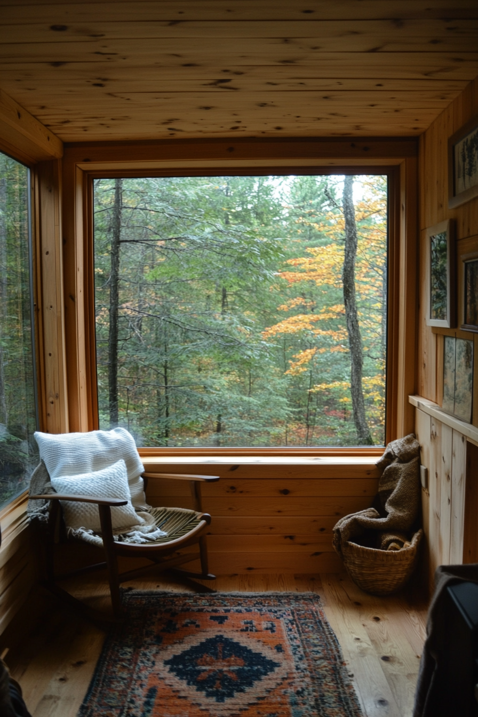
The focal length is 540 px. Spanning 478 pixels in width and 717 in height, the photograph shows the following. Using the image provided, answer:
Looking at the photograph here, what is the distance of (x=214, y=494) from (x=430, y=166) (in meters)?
2.12

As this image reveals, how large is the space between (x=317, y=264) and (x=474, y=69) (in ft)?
4.25

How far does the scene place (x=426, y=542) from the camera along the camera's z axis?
2824 mm

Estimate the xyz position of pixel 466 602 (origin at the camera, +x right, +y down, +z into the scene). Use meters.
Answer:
(0.57, 0.61, 1.36)

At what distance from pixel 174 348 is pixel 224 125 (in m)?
1.26

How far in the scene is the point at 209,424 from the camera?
10.7ft

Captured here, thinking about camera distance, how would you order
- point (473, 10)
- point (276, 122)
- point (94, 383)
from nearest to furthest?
point (473, 10), point (276, 122), point (94, 383)

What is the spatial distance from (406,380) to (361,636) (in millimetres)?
1344

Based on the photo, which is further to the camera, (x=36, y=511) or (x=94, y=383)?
(x=94, y=383)

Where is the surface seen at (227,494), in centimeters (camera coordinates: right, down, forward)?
(-7, 77, 308)

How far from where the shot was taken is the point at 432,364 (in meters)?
2.79

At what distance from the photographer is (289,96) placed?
240cm

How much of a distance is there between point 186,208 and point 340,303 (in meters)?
1.07

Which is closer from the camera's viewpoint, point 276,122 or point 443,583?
point 443,583

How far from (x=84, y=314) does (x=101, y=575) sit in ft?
4.93

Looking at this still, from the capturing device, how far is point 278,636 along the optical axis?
243 centimetres

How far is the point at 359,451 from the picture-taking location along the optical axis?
3223 mm

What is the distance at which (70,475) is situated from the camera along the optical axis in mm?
2760

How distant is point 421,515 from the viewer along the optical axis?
2.90m

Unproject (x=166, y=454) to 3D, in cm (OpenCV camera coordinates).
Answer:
(-44, 58, 326)

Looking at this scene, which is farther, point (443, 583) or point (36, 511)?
point (36, 511)

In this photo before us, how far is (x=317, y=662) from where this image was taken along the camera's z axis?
2.24m

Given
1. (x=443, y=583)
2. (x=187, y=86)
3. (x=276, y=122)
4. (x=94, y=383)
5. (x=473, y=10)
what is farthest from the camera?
(x=94, y=383)
